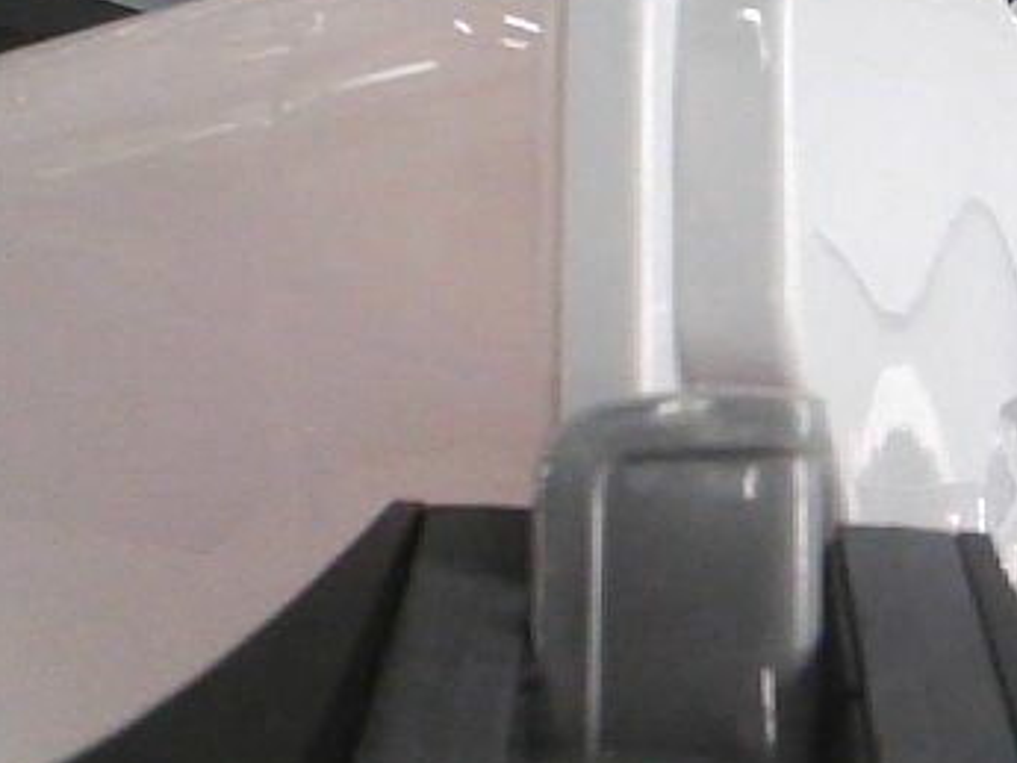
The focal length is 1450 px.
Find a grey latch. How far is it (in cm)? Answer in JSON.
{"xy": [676, 514], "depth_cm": 9.7}
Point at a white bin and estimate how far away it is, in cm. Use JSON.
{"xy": [190, 322], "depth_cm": 15.2}
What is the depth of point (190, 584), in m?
0.15
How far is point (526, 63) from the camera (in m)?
0.14
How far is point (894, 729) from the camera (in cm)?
8.5
